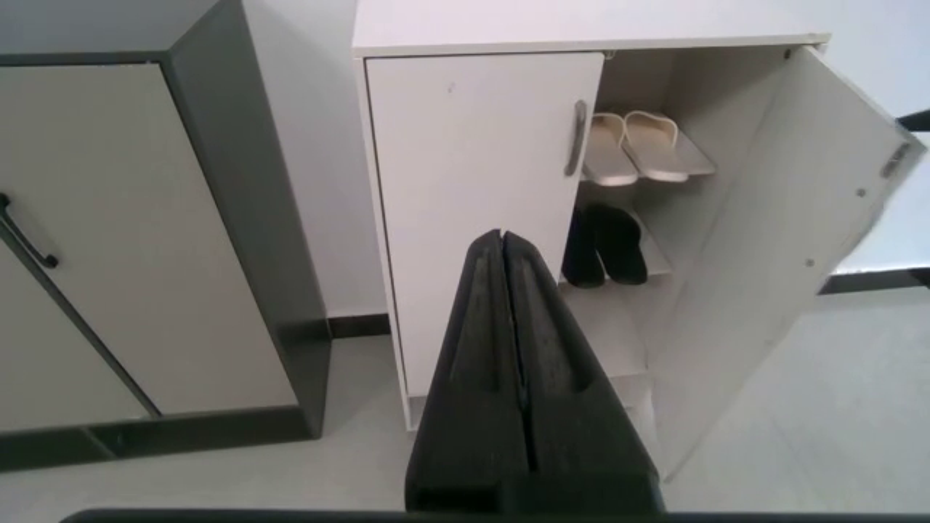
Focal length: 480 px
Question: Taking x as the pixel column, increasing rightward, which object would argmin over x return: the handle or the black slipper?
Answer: the handle

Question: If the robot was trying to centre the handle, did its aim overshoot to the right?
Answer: yes

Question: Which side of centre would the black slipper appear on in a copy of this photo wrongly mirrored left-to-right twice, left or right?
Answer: right

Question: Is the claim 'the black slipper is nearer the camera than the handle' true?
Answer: no

